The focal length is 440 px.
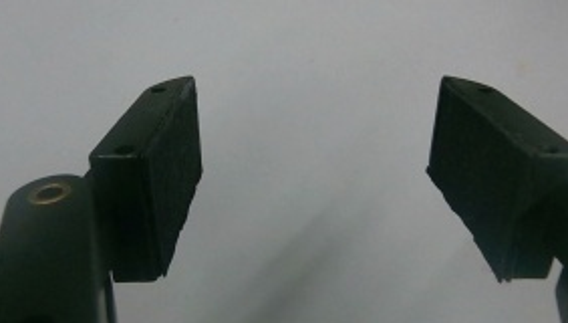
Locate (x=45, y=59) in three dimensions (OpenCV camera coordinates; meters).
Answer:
(-0.098, -0.042, 0.178)

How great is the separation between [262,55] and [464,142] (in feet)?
0.363

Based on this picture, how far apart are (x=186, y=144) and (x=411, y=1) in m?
0.151

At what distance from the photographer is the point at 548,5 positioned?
203mm

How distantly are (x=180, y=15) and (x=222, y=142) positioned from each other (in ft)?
0.229

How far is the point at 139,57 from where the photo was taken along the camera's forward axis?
0.593 ft

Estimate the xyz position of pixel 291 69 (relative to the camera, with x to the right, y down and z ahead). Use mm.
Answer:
(3, -38, 180)

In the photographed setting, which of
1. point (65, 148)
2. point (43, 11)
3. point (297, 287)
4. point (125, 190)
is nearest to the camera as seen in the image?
point (125, 190)

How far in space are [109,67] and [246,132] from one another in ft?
0.212

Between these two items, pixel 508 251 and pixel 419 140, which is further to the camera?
pixel 419 140

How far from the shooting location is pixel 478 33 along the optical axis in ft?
0.633

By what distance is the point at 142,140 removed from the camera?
0.078 metres

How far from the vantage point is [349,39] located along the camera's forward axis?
189 millimetres

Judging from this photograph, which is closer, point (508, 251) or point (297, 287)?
point (508, 251)

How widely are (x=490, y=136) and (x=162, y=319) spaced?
0.104 metres

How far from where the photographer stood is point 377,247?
5.74 inches

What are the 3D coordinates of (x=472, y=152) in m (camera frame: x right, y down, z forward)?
(0.039, -0.002, 0.089)

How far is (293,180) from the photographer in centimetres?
15.6

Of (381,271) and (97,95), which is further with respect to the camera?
(97,95)

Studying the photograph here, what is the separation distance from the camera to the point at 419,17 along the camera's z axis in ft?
0.646

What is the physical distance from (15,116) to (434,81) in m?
0.166

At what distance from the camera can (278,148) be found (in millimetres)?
162

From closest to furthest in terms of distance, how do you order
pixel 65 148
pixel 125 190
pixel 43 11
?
1. pixel 125 190
2. pixel 65 148
3. pixel 43 11
